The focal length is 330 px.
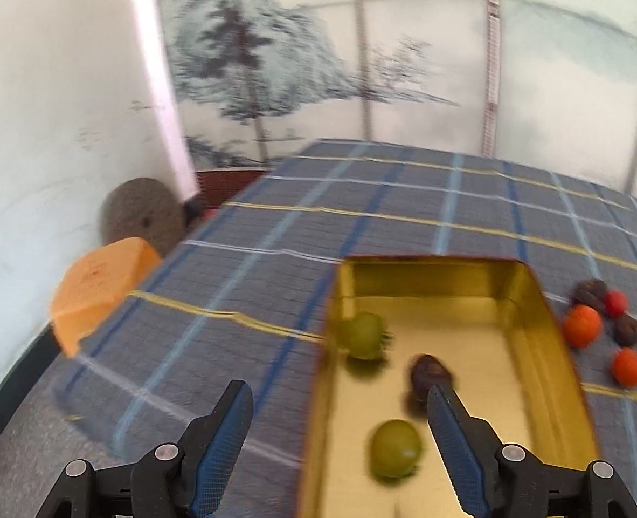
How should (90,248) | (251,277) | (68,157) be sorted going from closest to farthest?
(251,277) → (68,157) → (90,248)

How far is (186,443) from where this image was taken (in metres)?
0.073

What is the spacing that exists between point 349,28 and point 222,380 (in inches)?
47.27

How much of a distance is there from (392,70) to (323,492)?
1.162 m

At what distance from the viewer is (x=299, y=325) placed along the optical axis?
296 mm

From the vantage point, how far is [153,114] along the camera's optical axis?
1461 mm

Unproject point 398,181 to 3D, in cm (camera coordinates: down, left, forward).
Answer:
(-12.9, -12.9, 52.4)

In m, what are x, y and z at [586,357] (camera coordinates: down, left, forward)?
(0.081, -0.240, 0.216)

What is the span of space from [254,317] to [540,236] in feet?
1.219

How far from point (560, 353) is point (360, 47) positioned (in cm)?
117.8

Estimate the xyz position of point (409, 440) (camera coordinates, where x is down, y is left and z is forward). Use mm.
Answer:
(105, -53, 167)

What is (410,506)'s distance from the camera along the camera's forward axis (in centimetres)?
15.6

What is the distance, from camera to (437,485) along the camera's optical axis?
0.539 ft

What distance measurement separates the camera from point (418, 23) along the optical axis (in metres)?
0.812

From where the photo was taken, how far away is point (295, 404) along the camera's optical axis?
0.229 m

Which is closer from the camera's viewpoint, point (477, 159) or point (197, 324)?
point (197, 324)

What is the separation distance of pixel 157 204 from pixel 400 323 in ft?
5.081

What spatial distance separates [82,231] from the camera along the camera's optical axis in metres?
1.238

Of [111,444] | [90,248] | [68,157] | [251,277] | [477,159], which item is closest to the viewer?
[111,444]

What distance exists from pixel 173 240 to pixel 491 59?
159.0 cm

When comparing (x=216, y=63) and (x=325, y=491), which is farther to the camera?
(x=216, y=63)

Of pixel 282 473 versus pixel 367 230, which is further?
pixel 367 230

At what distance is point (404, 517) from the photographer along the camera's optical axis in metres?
0.151
